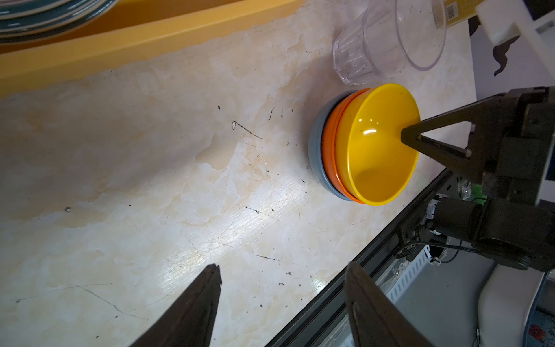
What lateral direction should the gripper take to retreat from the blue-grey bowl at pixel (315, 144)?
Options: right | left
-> left
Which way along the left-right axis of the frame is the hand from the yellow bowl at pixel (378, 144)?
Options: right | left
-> left
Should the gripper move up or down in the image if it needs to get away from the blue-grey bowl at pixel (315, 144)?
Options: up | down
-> down
